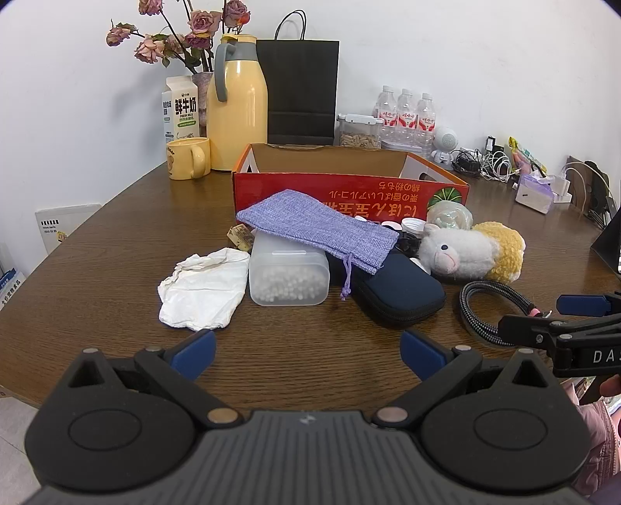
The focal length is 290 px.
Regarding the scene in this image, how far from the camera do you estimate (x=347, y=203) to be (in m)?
0.36

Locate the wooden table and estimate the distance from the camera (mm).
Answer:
(117,241), 328 mm

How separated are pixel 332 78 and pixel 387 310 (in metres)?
0.64

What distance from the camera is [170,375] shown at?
0.07m

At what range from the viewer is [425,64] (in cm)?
69.5

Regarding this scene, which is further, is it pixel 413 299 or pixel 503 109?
pixel 503 109

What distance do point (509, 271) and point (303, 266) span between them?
211 millimetres

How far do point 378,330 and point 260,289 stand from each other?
0.10m

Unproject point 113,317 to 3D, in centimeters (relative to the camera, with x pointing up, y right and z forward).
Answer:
(-5.1, -17.5, 21.4)

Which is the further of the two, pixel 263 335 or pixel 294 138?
pixel 294 138

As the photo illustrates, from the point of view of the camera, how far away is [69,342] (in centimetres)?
18.1

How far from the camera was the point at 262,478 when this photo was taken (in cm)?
4.0

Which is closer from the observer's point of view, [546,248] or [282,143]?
[546,248]

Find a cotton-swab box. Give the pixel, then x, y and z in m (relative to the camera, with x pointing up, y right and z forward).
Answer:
[289,278], at (-0.015, -0.015, 0.231)

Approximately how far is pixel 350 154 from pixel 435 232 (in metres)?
0.33

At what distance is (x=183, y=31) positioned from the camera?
0.60m

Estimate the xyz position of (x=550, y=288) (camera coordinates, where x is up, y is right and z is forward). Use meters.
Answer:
(-0.037, 0.315, 0.280)

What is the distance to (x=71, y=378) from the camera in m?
0.06

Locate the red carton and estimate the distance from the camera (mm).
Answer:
(349, 187), 351 mm

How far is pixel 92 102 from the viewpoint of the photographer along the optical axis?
0.67 metres
